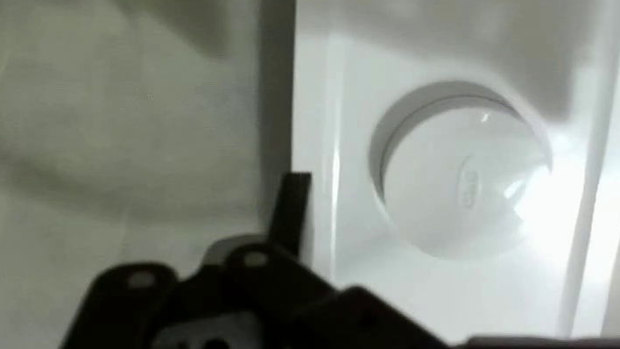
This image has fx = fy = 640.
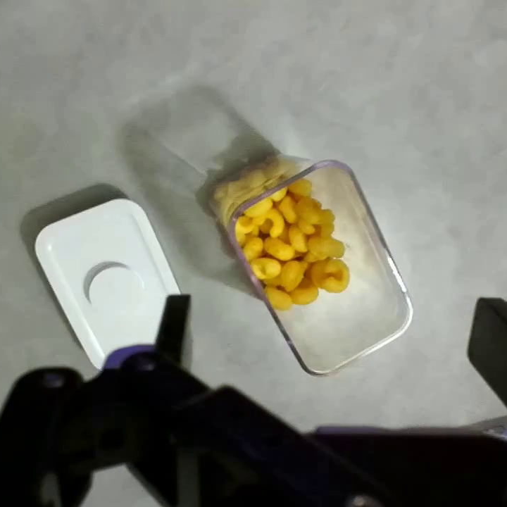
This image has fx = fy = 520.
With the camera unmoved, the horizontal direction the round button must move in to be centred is right.
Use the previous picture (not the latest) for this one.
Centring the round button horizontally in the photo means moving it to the left.
